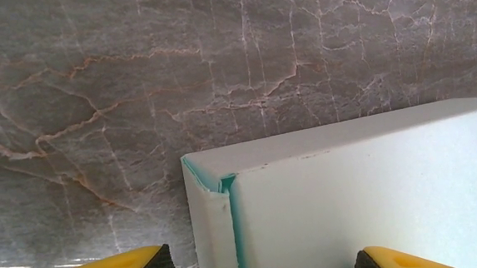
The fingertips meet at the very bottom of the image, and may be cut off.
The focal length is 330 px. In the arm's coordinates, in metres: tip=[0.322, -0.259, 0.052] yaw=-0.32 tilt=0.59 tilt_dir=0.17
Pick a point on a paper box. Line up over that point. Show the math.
Paper box: pixel (426, 181)
Spot straight below the gripper: (263, 261)
Offset right in the image ~ 0.060 m
Offset up in the image ~ 0.017 m
Image right, in the arm's axes = (cos(yaw), sin(yaw)) = (cos(-0.32), sin(-0.32)) = (0.949, -0.315)
Image up, in the arm's axes = (-sin(yaw), cos(yaw)) = (0.315, 0.949)
Move = offset right * image right + offset up * image up = 0.060 * (0.949, -0.315) + 0.017 * (0.315, 0.949) = (0.062, -0.003) m
Goal = tip + move = (0.322, -0.259) + (0.062, -0.003) = (0.384, -0.262) m
Length of the move = sqrt(0.062**2 + (-0.003)**2) = 0.062 m
Lined up before moving (within 0.02 m)? 0.062 >= 0.02, so no
